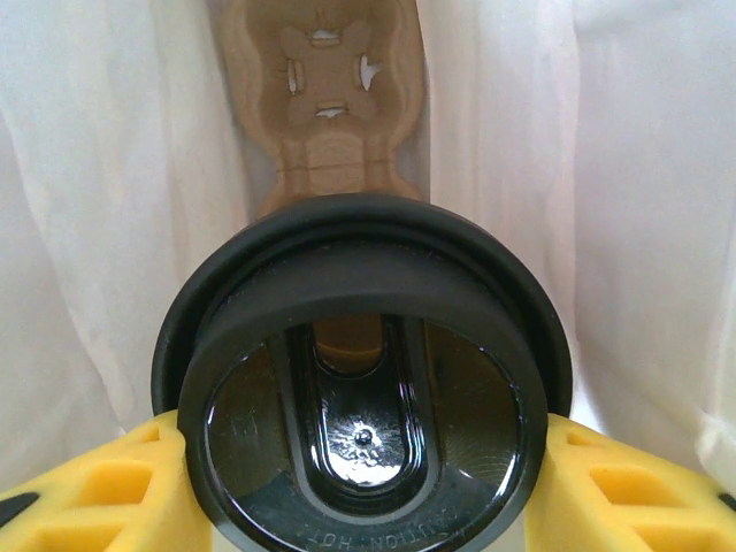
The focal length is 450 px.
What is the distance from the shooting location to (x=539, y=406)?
79 millimetres

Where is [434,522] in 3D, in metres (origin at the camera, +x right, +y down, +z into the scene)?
(0.011, 0.047, 0.083)

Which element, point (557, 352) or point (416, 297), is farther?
point (557, 352)

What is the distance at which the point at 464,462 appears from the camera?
0.082 metres

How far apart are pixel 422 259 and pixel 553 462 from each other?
0.132 feet

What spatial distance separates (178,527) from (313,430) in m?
0.031

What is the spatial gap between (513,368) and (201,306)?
5.8 cm

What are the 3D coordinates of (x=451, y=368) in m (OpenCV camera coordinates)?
(0.014, 0.017, 0.079)

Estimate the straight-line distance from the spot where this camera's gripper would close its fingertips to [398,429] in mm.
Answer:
11

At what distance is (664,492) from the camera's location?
6.4 centimetres

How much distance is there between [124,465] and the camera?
0.070 m

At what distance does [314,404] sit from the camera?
0.274 feet

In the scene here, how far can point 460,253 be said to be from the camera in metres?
0.086

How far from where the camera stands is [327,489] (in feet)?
0.274

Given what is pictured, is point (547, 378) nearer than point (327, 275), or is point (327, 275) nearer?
point (327, 275)

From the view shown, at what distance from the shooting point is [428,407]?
0.264ft

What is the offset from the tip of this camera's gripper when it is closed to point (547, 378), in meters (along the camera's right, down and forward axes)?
(0.037, -0.013, 0.002)

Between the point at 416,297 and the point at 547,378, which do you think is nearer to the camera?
the point at 416,297

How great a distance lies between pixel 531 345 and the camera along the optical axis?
0.094 metres

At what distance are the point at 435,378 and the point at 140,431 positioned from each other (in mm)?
53

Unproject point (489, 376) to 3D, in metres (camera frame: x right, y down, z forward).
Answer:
(0.020, 0.018, 0.079)

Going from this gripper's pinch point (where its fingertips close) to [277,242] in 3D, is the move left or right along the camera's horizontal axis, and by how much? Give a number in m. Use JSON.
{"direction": "left", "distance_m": 0.018}

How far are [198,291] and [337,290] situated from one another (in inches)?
1.17

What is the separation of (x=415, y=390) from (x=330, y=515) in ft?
0.093
